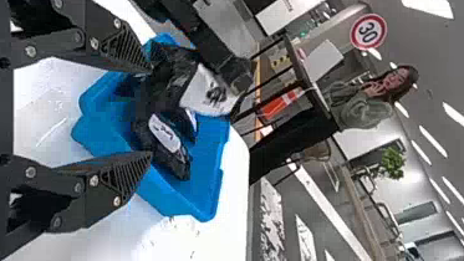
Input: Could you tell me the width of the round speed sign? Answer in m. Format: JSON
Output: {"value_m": 0.40}
